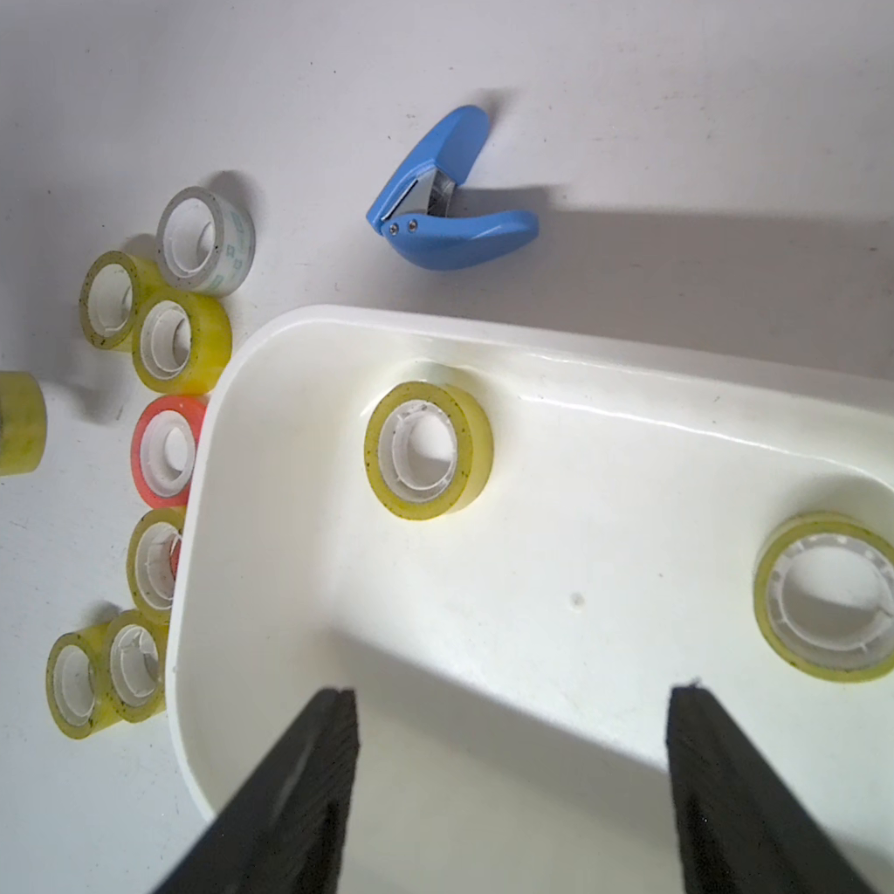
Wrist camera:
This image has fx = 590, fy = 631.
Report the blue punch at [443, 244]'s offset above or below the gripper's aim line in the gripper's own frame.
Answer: You'd move 3.2 cm up.
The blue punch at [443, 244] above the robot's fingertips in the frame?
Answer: Yes.
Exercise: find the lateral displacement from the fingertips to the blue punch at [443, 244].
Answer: 2.5 cm left.
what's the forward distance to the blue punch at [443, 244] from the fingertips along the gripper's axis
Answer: 15.8 cm along the approach axis.
